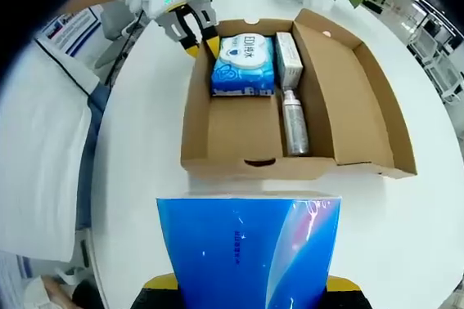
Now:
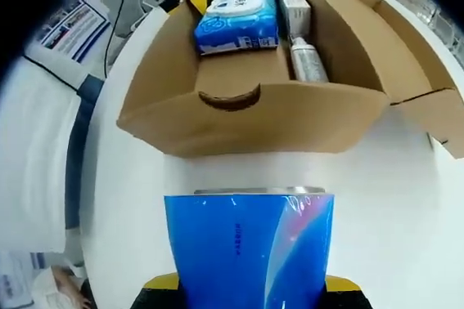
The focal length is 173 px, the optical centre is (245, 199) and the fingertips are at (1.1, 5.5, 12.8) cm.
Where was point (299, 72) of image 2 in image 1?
[287, 126]
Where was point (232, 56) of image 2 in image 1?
[236, 100]
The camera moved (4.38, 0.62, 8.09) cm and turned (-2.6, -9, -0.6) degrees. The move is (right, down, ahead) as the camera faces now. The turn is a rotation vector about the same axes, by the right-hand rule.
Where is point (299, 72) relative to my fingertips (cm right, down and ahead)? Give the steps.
Match in image 1: (287, 126)
Lens distortion: too large to triangulate
Depth by eye: about 12.2 cm
Right of the camera: about 4.9 cm
Down from the camera: about -11.6 cm
From the fingertips = (right, down, depth) - fingertips = (4.9, -11.6, 12.2) - (1.1, 5.5, 12.8) = (3.8, -17.1, -0.6) cm
Between the fingers? no
